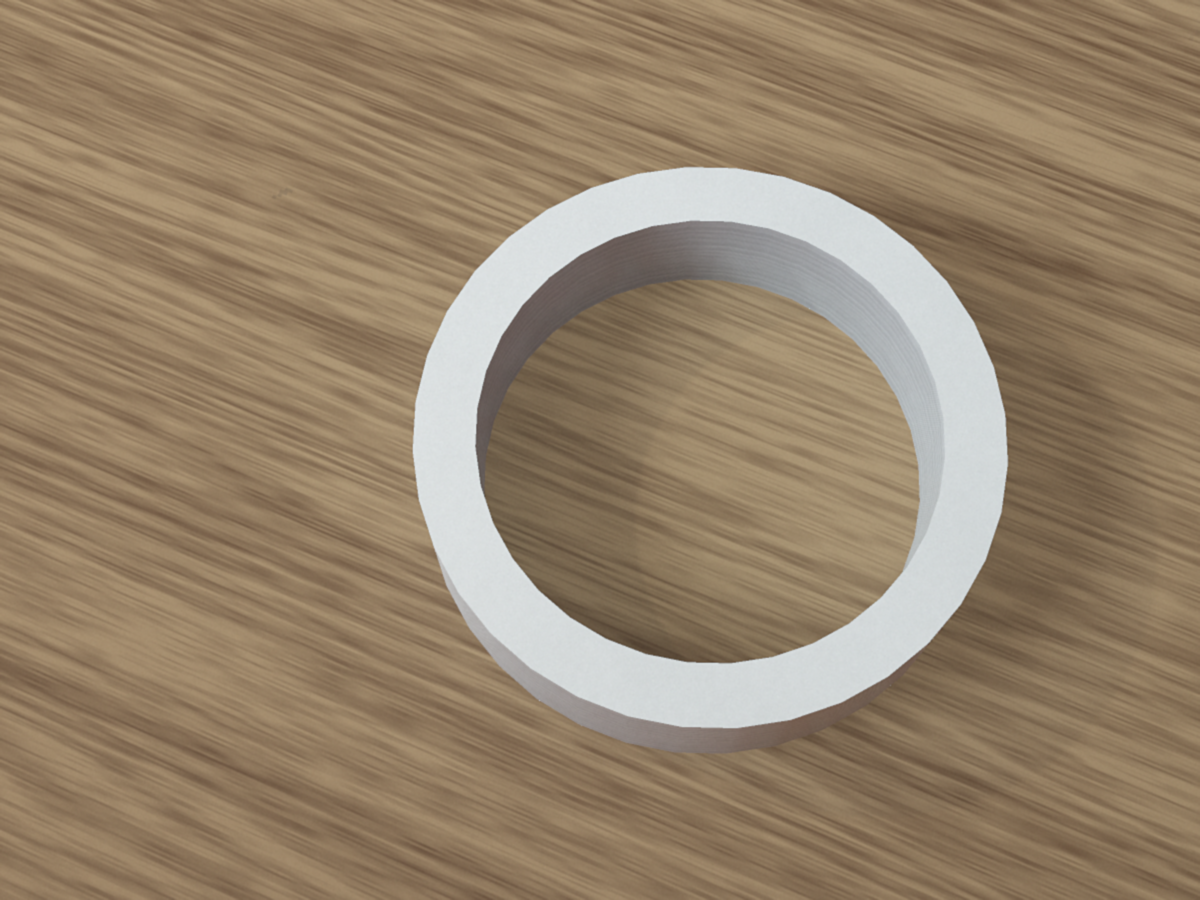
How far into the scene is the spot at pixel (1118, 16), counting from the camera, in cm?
Approximately 34.1 centimeters.
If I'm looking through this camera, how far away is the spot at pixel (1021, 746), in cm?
Approximately 29.6 centimeters.
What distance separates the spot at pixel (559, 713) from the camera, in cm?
Approximately 29.8 centimeters.
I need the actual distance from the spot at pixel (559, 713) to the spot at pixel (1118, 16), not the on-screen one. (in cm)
Approximately 17.1 centimeters.
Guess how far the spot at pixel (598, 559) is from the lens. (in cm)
Approximately 30.6 centimeters.
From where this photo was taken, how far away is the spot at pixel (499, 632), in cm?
Approximately 27.7 centimeters.
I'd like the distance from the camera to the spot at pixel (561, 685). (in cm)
Approximately 27.5 centimeters.
